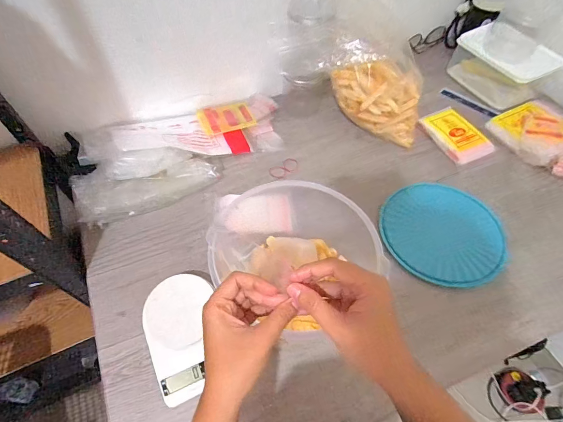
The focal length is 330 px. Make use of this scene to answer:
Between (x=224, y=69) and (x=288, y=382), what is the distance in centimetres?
67.4

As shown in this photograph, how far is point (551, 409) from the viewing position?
1163mm

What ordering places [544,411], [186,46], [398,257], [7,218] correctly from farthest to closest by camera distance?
[544,411] → [186,46] → [398,257] → [7,218]

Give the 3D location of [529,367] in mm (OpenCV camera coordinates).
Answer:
(820, 527, 1219)

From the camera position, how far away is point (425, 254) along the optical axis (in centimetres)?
60.9

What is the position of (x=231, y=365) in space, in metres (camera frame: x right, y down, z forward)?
(-0.042, 0.126, 0.265)

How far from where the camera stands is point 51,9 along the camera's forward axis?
51.2cm

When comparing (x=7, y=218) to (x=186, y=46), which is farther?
(x=186, y=46)

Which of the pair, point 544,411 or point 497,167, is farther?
point 544,411

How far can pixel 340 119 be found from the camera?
855 millimetres

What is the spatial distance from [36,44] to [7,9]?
2.41 inches

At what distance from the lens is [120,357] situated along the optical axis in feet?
1.628

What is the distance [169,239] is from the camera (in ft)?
2.035

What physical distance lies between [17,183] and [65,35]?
295 mm

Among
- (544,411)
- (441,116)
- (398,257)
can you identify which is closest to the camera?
(398,257)

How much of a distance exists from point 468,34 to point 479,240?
0.519 metres

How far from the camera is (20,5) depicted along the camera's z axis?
483 mm

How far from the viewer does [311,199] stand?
2.135 feet

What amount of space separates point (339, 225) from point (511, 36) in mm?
615

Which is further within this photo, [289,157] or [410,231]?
[289,157]

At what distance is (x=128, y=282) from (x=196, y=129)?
0.375 meters

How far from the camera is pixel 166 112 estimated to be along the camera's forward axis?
74.6cm

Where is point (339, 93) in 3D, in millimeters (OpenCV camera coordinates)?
(119, -251, 726)
